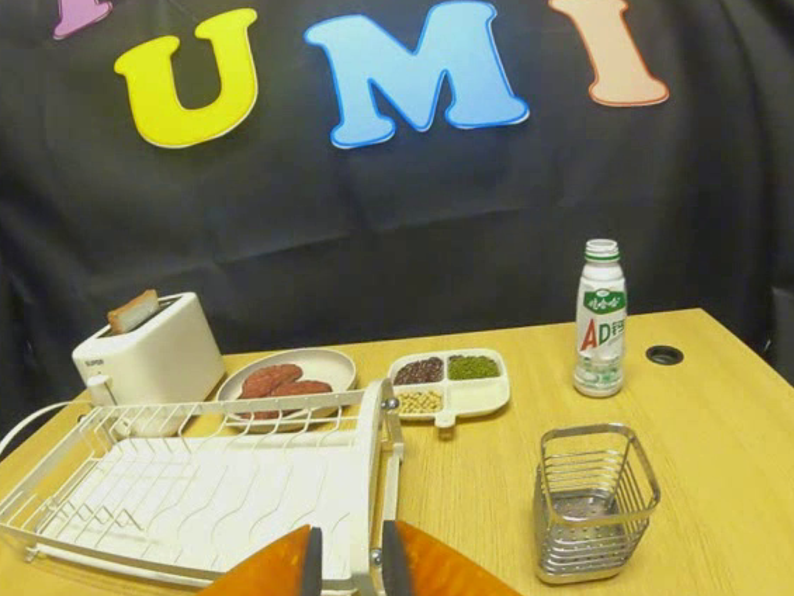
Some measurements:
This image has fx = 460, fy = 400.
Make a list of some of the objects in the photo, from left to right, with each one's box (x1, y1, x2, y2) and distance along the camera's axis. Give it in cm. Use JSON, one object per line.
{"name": "white toaster", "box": [72, 292, 225, 436], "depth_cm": 61.1}
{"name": "bread slice", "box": [108, 290, 160, 335], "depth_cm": 59.0}
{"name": "colorful foam letter", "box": [114, 8, 259, 149], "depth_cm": 70.2}
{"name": "white plate", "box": [215, 349, 357, 432], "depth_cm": 68.5}
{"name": "colorful foam letter", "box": [304, 0, 530, 149], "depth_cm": 59.3}
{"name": "white plate", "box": [385, 349, 510, 422], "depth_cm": 52.3}
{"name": "metal wire basket", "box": [534, 423, 660, 583], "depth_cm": 31.4}
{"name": "white green bottle", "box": [573, 239, 627, 398], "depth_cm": 42.7}

